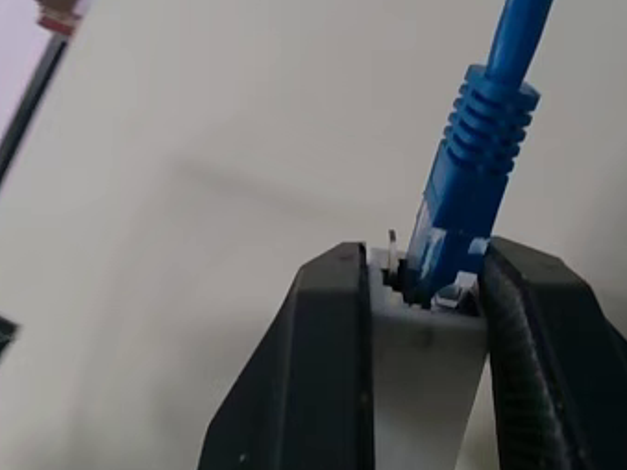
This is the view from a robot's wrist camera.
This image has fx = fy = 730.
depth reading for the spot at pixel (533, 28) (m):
0.08
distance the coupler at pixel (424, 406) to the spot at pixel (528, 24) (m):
0.05
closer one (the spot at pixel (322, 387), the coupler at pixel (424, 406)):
spot at pixel (322, 387)
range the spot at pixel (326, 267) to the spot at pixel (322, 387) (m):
0.02
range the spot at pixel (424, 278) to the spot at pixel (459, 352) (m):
0.01
